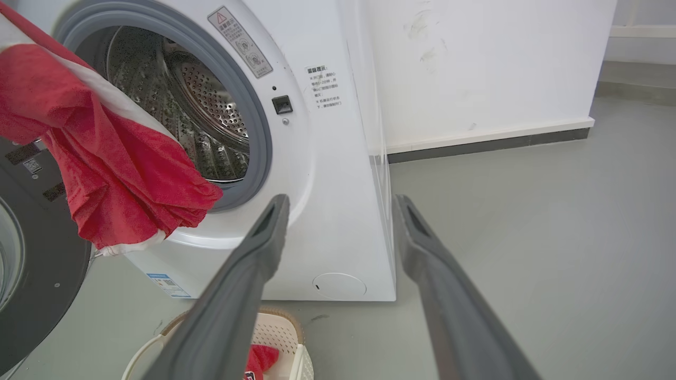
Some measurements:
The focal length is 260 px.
(1) Tell me the distance from the viewpoint to the spot at x=405, y=98. Answer in cm. Tell me briefly.
Solution: Estimated at 87.5 cm.
(2) I need to know which is nearer the camera, the spot at x=401, y=320 or the spot at x=213, y=43. Answer in a sentence.
Solution: That would be the spot at x=213, y=43.
(3) Guess how far the spot at x=449, y=33 is from the lens. Answer in cm. Answer in a sentence.
Solution: That's 74.0 cm.
(4) What is the distance between the spot at x=401, y=320 and the spot at x=134, y=345, measured point to point (cm)? Tell me briefly.
Solution: Roughly 68.2 cm in a straight line.
(5) The spot at x=134, y=345 is how far from the camera (cm)? Tell me briefly.
Solution: 64.4 cm.
(6) Say which is more distant from the camera: the spot at x=560, y=171 or the spot at x=556, y=332. Tell me briefly.
Solution: the spot at x=560, y=171
(7) Measure how far the spot at x=556, y=332 and the spot at x=213, y=43 are from each other. Answer in cm. Tell me briefly.
Solution: approx 72.0 cm
